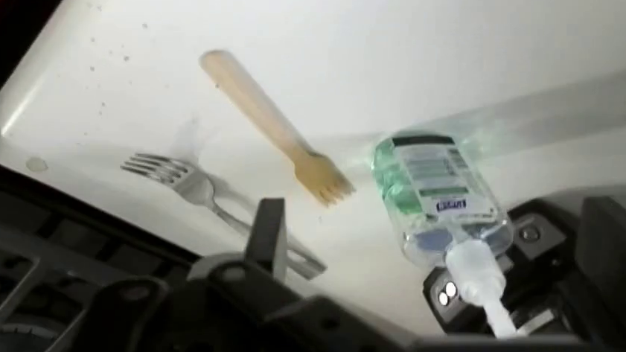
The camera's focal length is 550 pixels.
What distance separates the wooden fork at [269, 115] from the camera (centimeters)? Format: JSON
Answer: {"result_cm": 37.7}
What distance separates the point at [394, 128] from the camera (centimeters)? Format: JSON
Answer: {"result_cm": 39.8}
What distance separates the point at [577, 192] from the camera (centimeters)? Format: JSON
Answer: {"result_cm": 46.7}
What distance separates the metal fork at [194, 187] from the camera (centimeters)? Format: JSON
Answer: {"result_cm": 40.5}
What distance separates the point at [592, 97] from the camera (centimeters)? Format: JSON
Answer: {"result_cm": 40.7}
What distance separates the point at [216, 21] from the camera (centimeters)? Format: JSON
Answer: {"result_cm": 33.2}
